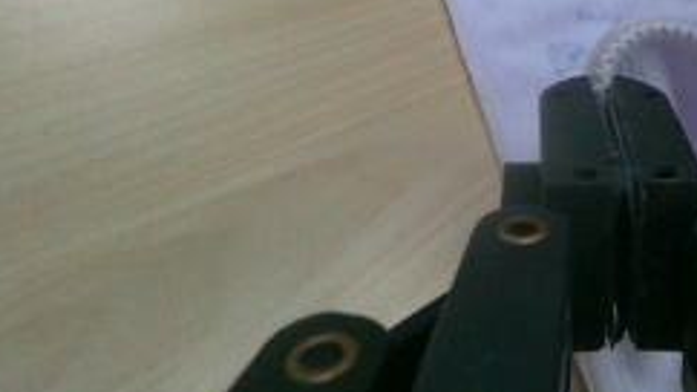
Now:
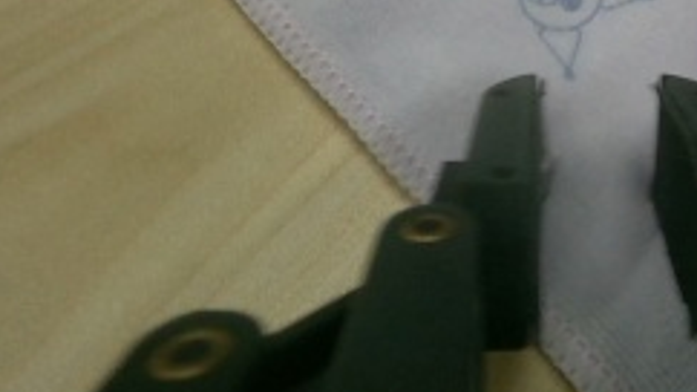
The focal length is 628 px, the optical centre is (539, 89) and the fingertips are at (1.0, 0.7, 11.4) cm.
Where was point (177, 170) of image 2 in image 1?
[391, 186]
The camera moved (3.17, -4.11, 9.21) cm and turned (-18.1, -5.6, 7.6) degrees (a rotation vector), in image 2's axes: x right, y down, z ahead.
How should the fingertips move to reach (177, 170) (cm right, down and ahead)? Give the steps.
Same point in image 1: (391, 186)
Lens distortion: small
Corrected for the turn = (391, 186) rotated by (18.1, 5.6, -7.6) degrees = (456, 1)
Disparity in x = 456 - 177 = 279 px
Pixels from centre = 456 - 539 = -83 px
Depth = (focal length · move right - pixels from centre · move ahead) / disparity = (628 · 3.17 - (-83) · 9.21) / 279 = (1990.76 - (-764.43)) / 279 = 2755.19 / 279 = 9.9 cm
Right of the camera = (x - centre x) · depth / focal length = (177 - 539) · 9.9 / 628 = -5.7 cm
Down from the camera = (y - centre y) · depth / focal length = (170 - 89) · 9.9 / 628 = 1.3 cm
Offset = (right, down, depth) - fingertips = (-5.7, 1.3, 9.9) - (1.0, 0.7, 11.4) = (-6.7, 0.6, -1.5) cm
Between the fingers? no
